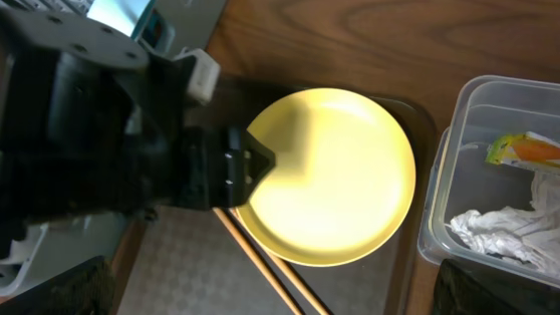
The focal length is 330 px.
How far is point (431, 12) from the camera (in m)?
0.370
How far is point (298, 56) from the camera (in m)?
0.398
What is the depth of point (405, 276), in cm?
30.0
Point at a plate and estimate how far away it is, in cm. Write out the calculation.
Position in the image: (325, 209)
Edges: (316, 265), (340, 89)
Span in the image = sqrt((340 - 316)^2 + (265 - 89)^2) = 178 px
True span: about 18.5 cm
Depth = focal length * true span / span in the image = 330 * 18.5 / 178 = 34.3 cm
